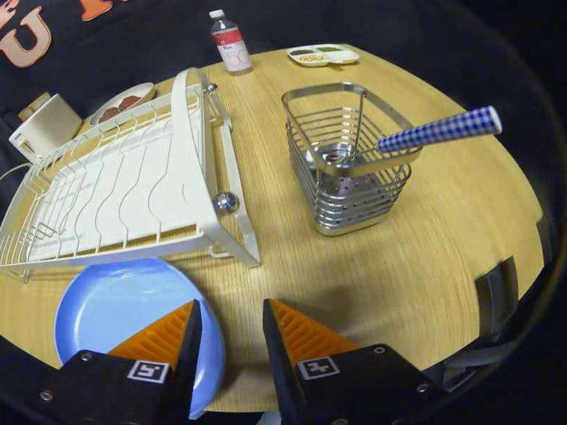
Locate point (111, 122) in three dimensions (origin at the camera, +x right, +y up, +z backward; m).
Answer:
(-0.241, 0.155, -0.250)

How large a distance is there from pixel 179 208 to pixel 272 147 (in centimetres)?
13.5

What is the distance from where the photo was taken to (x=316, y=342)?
0.095 meters

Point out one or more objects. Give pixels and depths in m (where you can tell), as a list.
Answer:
- white wire dish rack [120,183]
- light blue plate [120,311]: 0.162 m
- bowl [122,104]: 0.422 m
- white divided dish [324,54]: 0.404 m
- white cup [44,128]: 0.308 m
- red label [230,39]: 0.331 m

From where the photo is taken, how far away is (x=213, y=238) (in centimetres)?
12.2

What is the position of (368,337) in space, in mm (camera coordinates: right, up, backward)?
(72, -107, -148)

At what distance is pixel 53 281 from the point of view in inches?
7.37

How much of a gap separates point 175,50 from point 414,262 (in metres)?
0.760

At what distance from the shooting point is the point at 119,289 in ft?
0.576

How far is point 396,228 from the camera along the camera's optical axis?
0.194 metres

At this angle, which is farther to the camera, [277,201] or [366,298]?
[277,201]

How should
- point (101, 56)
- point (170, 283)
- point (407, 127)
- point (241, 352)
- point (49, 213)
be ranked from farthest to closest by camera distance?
1. point (101, 56)
2. point (49, 213)
3. point (170, 283)
4. point (241, 352)
5. point (407, 127)

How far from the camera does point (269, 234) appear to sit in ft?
0.680

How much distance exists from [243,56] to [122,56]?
0.412 meters

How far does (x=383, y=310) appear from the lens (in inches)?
6.23

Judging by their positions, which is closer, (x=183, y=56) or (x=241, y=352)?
(x=241, y=352)

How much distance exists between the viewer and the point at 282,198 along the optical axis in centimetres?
22.8

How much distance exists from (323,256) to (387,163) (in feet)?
0.347
